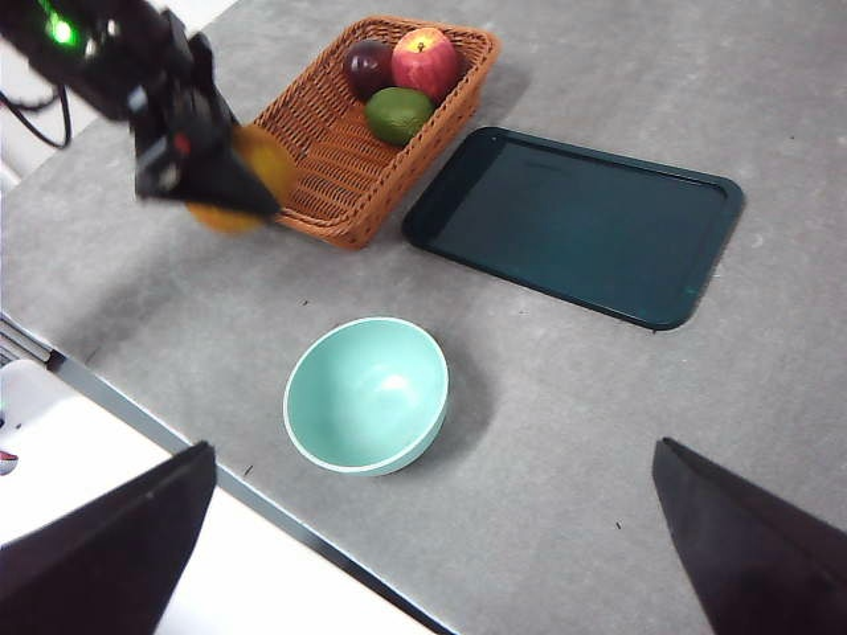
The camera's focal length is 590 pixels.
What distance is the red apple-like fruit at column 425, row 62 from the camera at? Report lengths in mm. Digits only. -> 588
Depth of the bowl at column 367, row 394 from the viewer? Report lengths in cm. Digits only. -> 46.8
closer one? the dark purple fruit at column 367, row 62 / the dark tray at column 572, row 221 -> dark tray
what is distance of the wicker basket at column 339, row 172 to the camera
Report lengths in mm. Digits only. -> 621
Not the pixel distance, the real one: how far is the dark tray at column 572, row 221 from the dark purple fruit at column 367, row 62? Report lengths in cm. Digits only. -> 27.5
